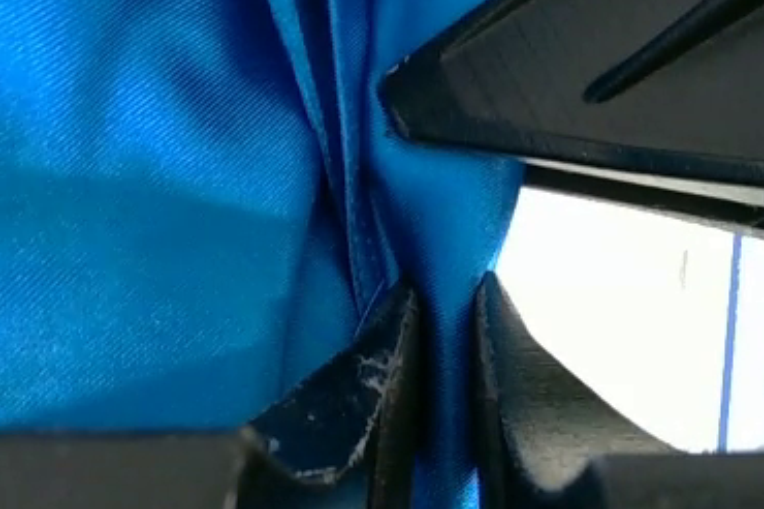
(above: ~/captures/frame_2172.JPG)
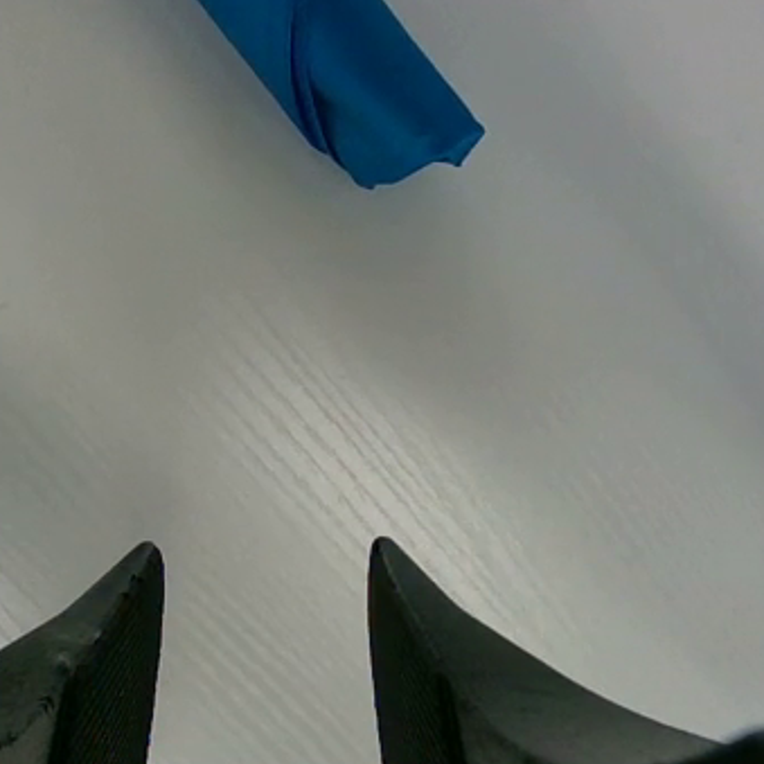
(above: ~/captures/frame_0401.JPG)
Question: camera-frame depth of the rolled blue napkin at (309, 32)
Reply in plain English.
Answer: In this image, the depth of the rolled blue napkin at (309, 32) is roughly 8.3 in.

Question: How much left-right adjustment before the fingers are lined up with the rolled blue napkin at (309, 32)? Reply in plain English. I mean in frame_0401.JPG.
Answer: Lining my fingers up with the rolled blue napkin at (309, 32) takes a sideways move of 0.5 in right.

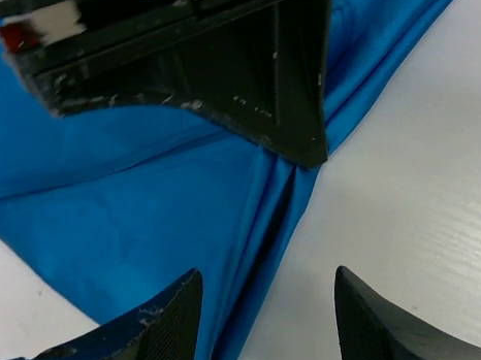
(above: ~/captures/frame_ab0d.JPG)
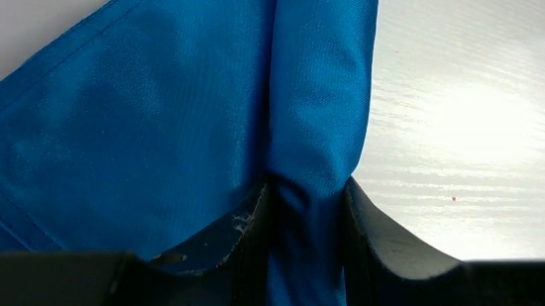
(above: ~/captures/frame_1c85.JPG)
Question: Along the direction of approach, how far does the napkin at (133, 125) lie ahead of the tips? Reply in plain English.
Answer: Counting only the direction the gripper points, the napkin at (133, 125) is ahead of the jaw tips by 0.3 in.

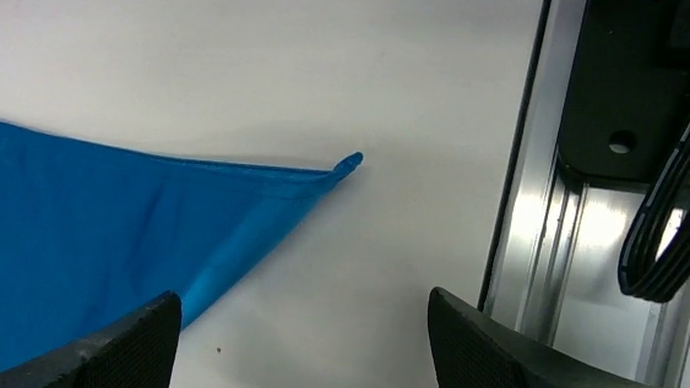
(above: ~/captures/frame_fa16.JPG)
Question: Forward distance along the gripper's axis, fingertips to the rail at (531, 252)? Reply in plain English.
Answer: To be level with the rail at (531, 252), the gripper must still advance 0.3 in.

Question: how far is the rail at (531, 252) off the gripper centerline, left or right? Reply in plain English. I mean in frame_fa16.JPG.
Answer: The arm's lateral step to align the jaws with the rail at (531, 252) is 2.7 in right.

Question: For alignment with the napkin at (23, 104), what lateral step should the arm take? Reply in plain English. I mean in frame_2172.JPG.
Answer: For the fingers to line up with the napkin at (23, 104), the hand should shift 2.4 in left.

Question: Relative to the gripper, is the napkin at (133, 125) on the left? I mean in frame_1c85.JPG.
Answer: Yes.

